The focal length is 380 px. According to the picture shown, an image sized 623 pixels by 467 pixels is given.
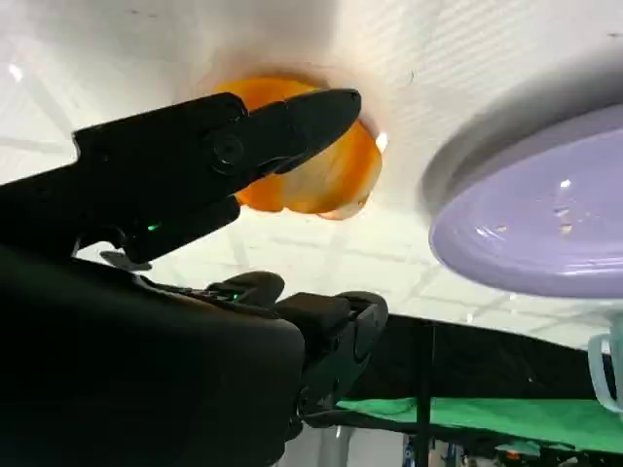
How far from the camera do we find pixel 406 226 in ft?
0.838

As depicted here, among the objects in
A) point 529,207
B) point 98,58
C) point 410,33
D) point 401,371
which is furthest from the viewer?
point 401,371

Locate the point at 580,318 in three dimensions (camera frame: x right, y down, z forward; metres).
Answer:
(0.271, 0.083, 0.381)

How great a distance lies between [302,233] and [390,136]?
0.126 meters

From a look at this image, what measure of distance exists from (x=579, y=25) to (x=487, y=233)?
0.137 meters

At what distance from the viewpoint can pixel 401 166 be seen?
7.87 inches

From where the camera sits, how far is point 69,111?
198mm

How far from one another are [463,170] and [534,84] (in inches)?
2.20

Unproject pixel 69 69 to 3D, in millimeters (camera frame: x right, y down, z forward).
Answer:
(-110, -76, 171)

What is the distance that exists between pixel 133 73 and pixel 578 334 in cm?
49.2

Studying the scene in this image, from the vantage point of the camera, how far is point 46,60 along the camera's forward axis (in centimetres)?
16.9

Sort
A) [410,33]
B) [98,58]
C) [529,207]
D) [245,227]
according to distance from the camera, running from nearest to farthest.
1. [410,33]
2. [98,58]
3. [529,207]
4. [245,227]

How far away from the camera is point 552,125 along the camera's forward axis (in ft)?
0.517

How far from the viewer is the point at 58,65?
171 millimetres

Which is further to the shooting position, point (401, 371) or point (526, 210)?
point (401, 371)

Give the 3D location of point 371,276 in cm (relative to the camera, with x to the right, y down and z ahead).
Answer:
(5.4, 3.6, 34.7)

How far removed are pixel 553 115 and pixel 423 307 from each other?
0.287 meters

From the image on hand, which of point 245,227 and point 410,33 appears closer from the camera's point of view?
point 410,33

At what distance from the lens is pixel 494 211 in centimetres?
21.9

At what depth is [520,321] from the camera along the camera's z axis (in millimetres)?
414

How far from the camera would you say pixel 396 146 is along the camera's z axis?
0.186 meters

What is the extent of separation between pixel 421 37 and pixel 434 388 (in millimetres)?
729
